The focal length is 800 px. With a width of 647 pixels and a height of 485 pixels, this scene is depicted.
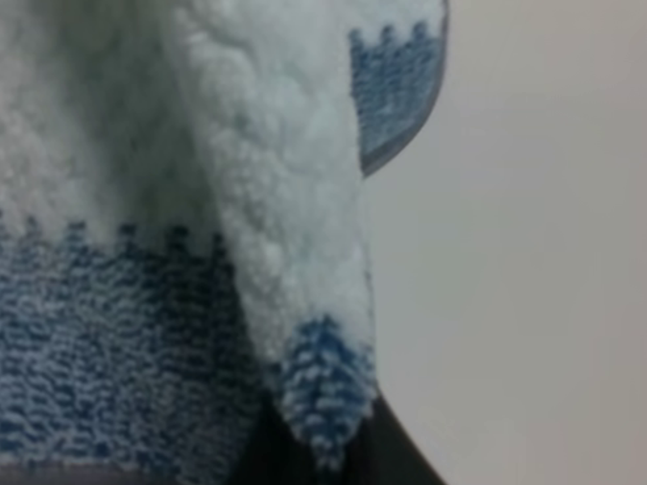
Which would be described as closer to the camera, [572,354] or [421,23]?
[421,23]

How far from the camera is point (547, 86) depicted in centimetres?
26.3

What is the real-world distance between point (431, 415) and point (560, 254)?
2.86 inches

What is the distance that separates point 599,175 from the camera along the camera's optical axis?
0.934ft

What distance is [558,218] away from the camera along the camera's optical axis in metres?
0.28

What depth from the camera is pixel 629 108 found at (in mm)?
284

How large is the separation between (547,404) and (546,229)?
2.67 inches

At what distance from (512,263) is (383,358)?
57mm

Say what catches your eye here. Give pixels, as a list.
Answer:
- towel (44, 153)

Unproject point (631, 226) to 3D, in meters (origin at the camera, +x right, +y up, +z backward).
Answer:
(0.113, 0.006, -0.300)

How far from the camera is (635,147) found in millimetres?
291

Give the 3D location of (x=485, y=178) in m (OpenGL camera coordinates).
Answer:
(0.052, 0.021, -0.258)

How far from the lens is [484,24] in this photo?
24.4cm

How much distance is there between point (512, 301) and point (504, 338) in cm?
1.3

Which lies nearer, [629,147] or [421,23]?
[421,23]

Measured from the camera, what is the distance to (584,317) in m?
0.30

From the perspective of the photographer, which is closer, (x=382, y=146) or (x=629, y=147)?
(x=382, y=146)

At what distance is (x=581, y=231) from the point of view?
287 millimetres
